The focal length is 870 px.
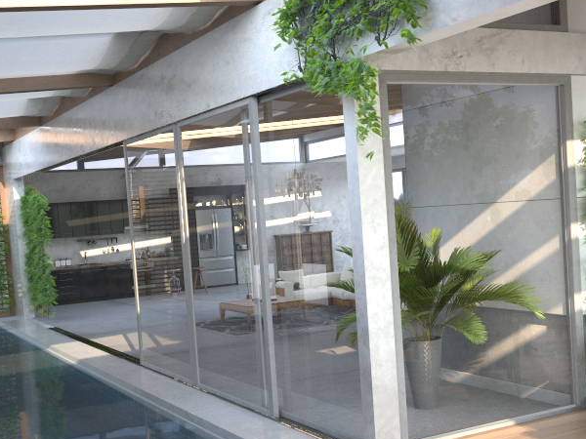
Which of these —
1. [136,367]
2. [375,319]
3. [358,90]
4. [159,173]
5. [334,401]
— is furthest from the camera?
[136,367]

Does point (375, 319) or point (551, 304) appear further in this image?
point (551, 304)

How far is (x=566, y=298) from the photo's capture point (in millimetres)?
6815

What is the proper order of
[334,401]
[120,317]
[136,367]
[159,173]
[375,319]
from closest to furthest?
[375,319] < [334,401] < [159,173] < [136,367] < [120,317]

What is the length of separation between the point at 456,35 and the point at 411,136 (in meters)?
0.82

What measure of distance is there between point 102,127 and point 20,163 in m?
5.52

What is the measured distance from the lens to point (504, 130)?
655cm

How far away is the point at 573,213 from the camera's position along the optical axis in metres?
6.81

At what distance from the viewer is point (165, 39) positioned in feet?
29.6

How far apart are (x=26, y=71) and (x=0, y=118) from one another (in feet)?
16.5

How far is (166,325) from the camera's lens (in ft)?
31.5

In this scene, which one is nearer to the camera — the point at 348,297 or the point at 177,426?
the point at 348,297

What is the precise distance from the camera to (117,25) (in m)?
7.64

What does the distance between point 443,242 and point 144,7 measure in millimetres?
2873

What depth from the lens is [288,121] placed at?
6917mm

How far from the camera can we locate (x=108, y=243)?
2052cm

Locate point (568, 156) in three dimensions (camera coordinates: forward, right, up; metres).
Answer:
(6.79, 2.17, 0.49)

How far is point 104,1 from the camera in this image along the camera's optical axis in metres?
6.41

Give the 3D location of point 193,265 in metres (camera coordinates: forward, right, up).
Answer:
(8.74, -1.00, -0.47)

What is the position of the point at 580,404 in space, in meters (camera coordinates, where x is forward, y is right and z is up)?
(6.81, 2.29, -1.47)

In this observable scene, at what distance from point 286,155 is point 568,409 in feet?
9.88

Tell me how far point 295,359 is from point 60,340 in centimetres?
726
